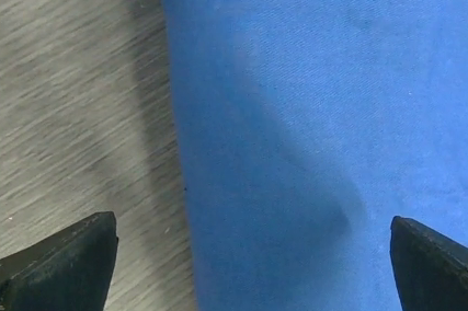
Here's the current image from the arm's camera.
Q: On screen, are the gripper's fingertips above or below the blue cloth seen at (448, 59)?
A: below
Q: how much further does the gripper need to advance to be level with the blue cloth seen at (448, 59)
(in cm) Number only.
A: 6
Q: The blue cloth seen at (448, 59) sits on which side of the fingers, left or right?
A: right
